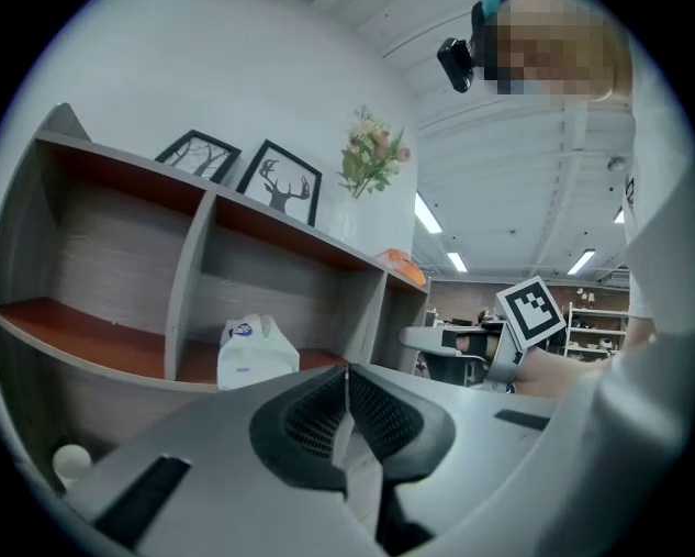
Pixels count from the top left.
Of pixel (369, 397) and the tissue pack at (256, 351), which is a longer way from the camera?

The tissue pack at (256, 351).

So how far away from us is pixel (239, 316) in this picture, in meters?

Roughly 0.271 m.

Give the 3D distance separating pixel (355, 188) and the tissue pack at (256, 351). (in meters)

Roughly 0.349 m.

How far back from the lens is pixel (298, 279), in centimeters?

Roughly 34.7 cm.

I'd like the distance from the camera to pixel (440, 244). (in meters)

Roughly 3.097 m.

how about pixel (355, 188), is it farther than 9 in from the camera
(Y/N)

Y.

